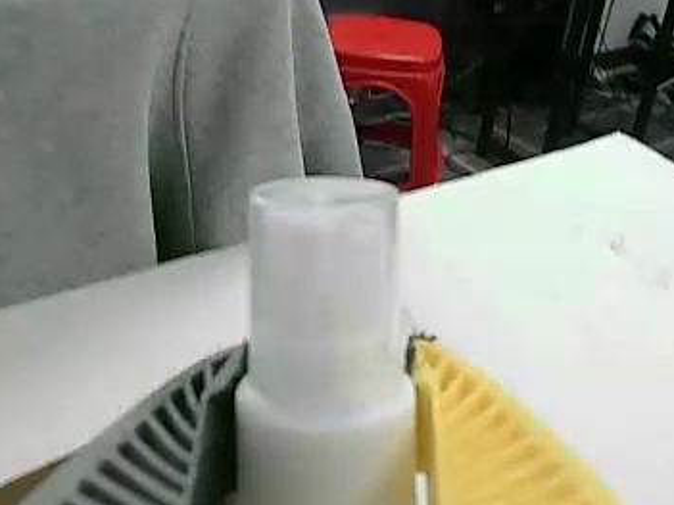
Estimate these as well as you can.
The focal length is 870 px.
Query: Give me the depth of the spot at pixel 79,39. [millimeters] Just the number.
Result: 524
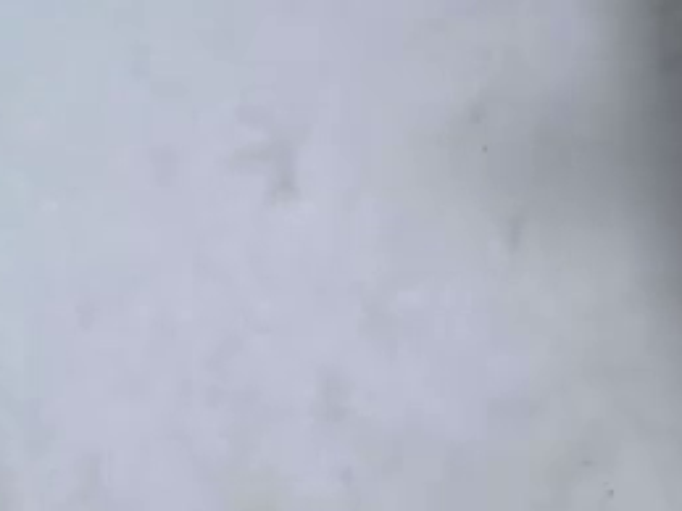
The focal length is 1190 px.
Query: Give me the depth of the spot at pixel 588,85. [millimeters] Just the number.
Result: 251
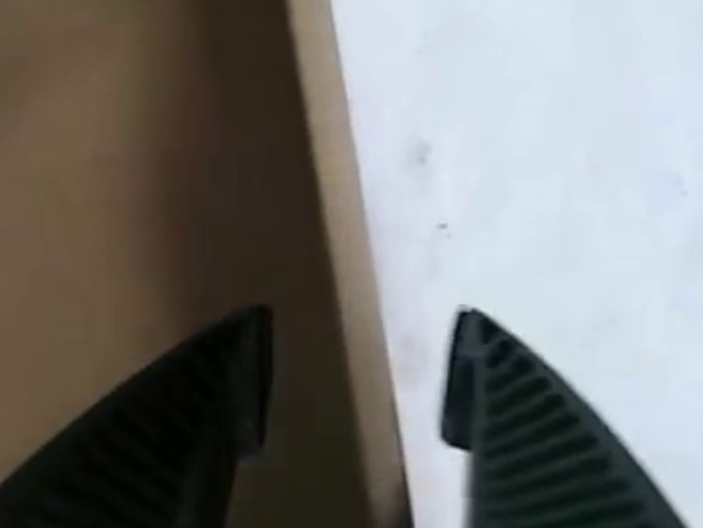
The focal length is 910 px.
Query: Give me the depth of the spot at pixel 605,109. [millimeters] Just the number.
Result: 169
